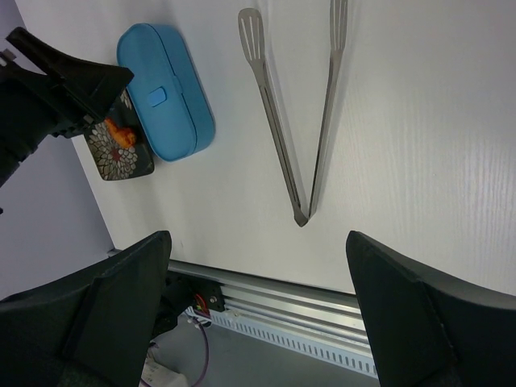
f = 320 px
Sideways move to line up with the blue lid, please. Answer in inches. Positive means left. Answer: +5.8
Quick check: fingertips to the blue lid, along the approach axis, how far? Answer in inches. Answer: 12.7
